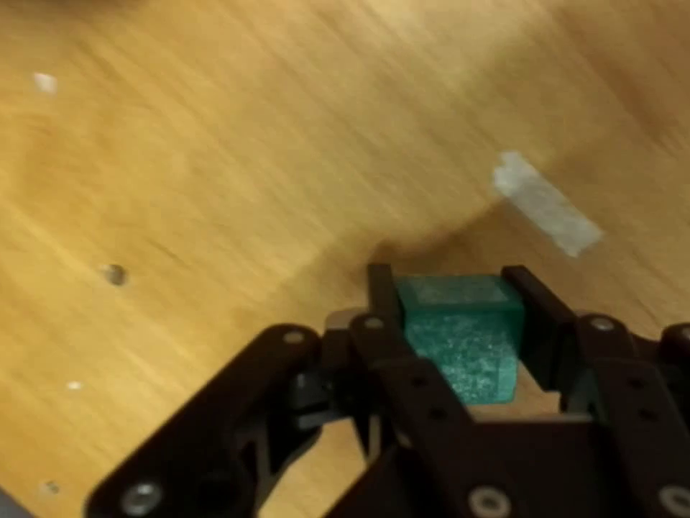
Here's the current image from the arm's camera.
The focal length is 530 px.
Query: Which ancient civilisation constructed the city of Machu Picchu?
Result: The Inca civilisation
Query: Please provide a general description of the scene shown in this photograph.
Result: A black mechanical gripper holds a green, block-shaped object above a light brown wooden surface. A short whitish strip lies on the wood nearby, and a few small marks or specks are visible towards the left side.
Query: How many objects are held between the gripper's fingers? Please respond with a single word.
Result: One
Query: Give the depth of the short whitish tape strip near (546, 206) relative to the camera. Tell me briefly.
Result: That's 175 millimetres.
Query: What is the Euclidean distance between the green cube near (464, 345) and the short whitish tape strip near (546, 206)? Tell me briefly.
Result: About 61 millimetres apart.
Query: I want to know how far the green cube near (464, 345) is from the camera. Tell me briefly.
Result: 145 millimetres, roughly.
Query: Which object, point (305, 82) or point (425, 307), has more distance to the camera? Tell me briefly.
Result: Point (305, 82) lies farther out.
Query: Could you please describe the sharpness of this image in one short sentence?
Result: The image is somewhat soft and blurry overall.
